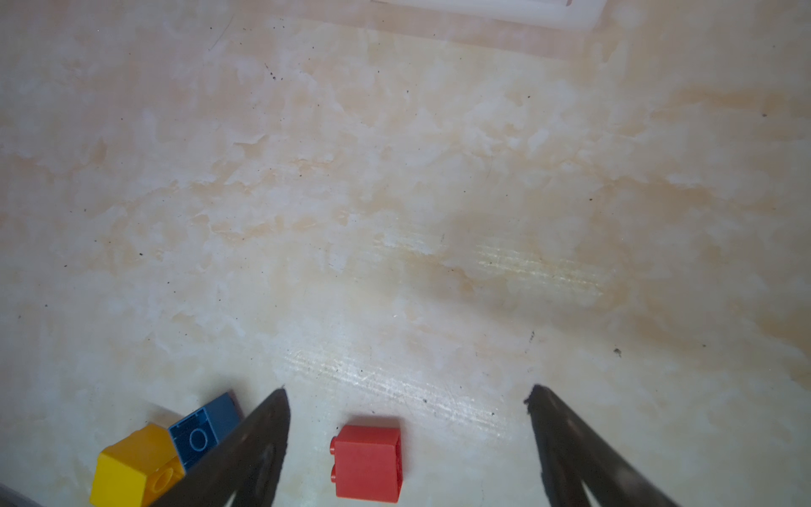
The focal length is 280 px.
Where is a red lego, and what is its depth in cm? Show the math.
Position in the image: (367, 470)
Endpoints: (335, 461), (402, 466)
Size in the image = √((402 - 335)² + (466 - 461)²) = 67 px
Real size ≈ 4.1 cm
Distance = focal length · real size / size in the image = 280 · 4.1 / 67 = 17.1 cm
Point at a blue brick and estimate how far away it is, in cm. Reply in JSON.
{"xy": [201, 430], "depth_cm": 18.2}
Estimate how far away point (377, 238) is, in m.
0.19
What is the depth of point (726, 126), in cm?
15.2
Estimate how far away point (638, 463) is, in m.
0.16
